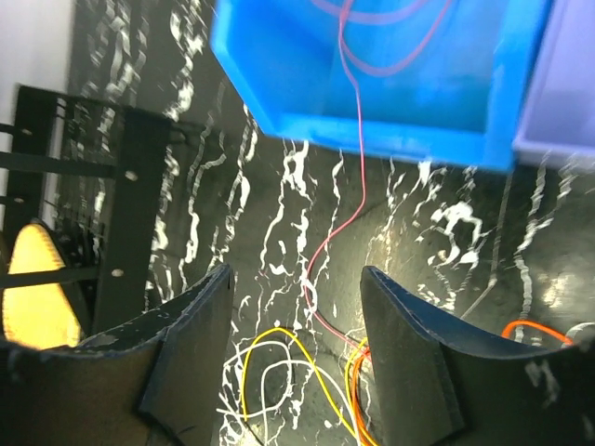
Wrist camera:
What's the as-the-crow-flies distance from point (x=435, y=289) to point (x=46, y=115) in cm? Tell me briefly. Estimated: 53.8 centimetres.
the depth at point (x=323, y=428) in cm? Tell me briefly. Roughly 29.8 centimetres from the viewpoint.
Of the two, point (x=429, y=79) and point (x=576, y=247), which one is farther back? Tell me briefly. The farther one is point (x=429, y=79).
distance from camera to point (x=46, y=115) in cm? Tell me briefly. Somewhere near 49.0 centimetres.
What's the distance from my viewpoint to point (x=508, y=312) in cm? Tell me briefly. Estimated at 22.4 centimetres.
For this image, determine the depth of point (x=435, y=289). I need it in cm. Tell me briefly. That's 24.7 centimetres.
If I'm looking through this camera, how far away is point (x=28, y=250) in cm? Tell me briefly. 46.5 centimetres from the camera.
